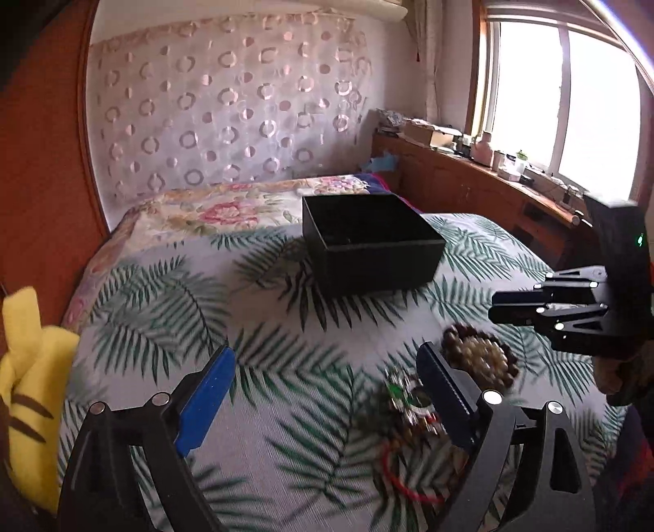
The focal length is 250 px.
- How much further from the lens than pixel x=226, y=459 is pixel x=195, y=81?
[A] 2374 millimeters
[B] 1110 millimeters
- B
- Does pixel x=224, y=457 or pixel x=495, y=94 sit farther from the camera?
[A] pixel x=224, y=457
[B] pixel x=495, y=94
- B
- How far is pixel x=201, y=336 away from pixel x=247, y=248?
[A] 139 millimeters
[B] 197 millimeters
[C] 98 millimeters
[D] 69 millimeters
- A
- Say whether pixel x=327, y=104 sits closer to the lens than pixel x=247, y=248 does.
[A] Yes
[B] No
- B
